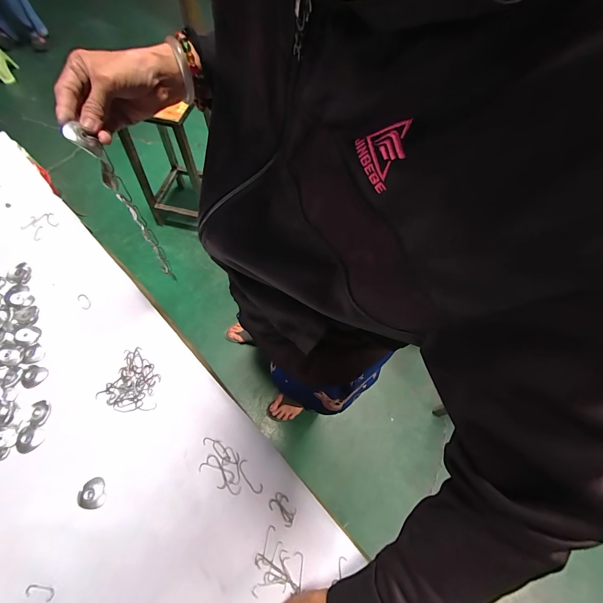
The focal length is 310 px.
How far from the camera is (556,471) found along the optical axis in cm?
15.3

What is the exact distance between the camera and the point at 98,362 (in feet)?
1.623

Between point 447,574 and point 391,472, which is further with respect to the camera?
point 391,472

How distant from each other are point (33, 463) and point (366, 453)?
1.019m

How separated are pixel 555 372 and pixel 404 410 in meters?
1.204

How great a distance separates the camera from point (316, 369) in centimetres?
39.8

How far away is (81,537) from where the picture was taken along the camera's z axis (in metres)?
0.399

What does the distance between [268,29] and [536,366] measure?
0.797ft

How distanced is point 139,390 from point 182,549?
0.220 metres

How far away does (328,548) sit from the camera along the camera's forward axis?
40.6cm

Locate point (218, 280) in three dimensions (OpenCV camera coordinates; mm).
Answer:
(-380, -97, 1431)

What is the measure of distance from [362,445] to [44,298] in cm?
108.3

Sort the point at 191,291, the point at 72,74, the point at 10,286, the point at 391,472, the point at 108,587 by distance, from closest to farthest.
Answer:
1. the point at 72,74
2. the point at 108,587
3. the point at 10,286
4. the point at 391,472
5. the point at 191,291

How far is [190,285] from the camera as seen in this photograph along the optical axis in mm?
1438

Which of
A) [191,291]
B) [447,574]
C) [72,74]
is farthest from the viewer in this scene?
[191,291]

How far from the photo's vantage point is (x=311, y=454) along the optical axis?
3.750 ft

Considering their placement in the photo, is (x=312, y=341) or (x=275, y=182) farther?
(x=312, y=341)

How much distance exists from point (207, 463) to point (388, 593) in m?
0.271

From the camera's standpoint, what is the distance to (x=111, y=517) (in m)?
0.410

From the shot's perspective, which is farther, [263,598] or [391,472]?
[391,472]

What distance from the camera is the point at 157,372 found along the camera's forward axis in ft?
1.641

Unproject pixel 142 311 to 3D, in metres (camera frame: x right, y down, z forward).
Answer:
(-0.279, 0.018, 0.551)

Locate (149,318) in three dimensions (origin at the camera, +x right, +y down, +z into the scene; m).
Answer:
(-0.265, 0.030, 0.548)
